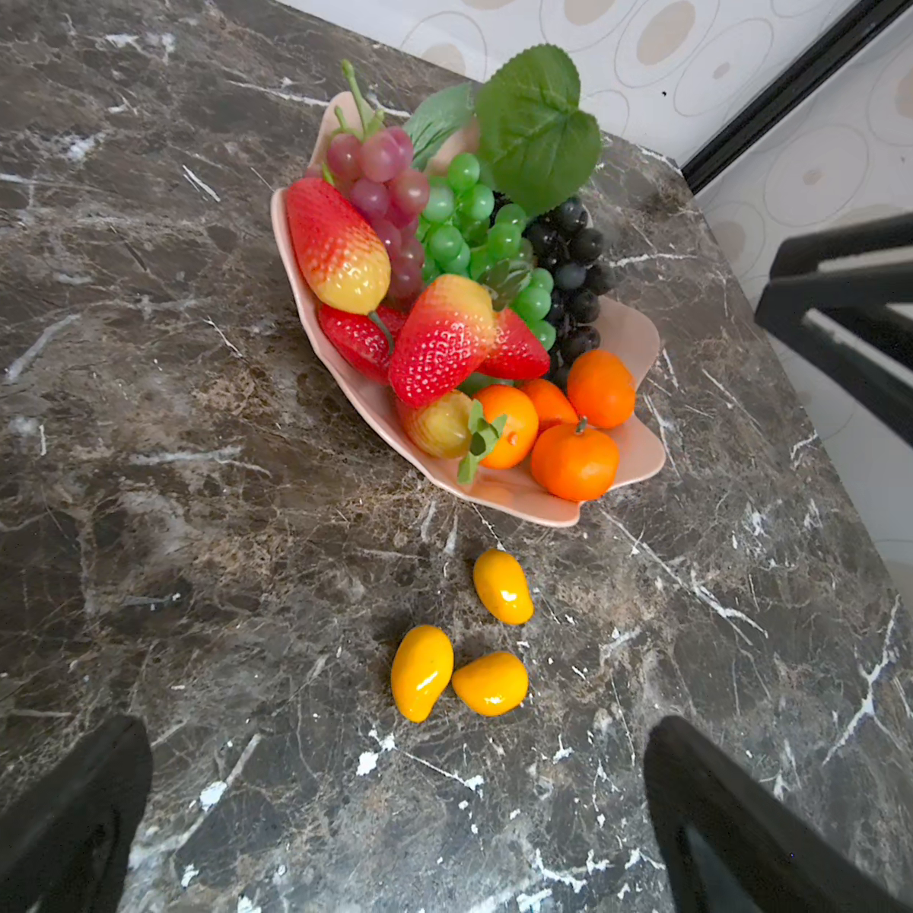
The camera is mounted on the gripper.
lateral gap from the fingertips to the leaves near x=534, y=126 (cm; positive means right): 8.2
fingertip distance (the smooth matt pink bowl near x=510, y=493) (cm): 17.0
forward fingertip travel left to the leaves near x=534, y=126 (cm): 27.2
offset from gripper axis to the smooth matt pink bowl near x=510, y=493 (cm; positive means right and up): 5.8, -4.0
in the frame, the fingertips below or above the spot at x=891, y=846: above
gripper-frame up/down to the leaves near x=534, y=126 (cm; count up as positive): 11.3
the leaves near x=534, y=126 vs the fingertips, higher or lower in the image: higher
